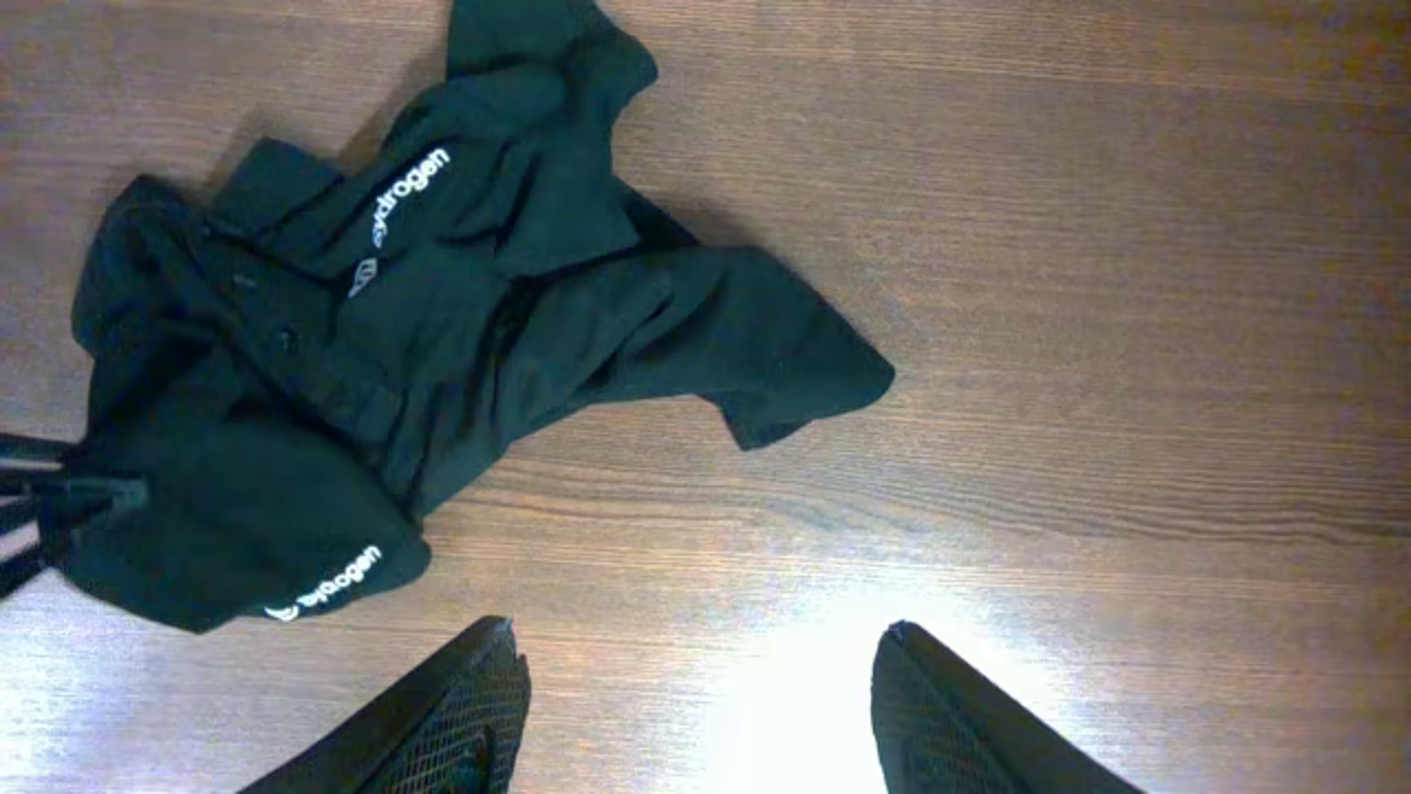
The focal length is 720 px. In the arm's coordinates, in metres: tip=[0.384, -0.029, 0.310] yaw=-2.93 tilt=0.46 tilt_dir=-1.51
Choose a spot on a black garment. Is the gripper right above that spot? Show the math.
Black garment: pixel (340, 329)
Going straight down, the gripper lands at: (659, 470)
Error right in the image ≈ -0.163 m
Error up in the image ≈ 0.074 m
Image right, in the arm's axes = (cos(yaw), sin(yaw)) = (cos(-2.93), sin(-2.93)) = (-0.978, -0.210)
Image up, in the arm's axes = (-sin(yaw), cos(yaw)) = (0.210, -0.978)
Move = error right × image right + error up × image up = -0.163 × (-0.978, -0.210) + 0.074 × (0.210, -0.978) = (0.175, -0.038) m
Target = tip + move = (0.384, -0.029) + (0.175, -0.038) = (0.559, -0.067) m
Length of the move = √(0.175² + (-0.038)²) = 0.179 m
Lined up (within 0.02 m)? 0.179 ≥ 0.02, so no
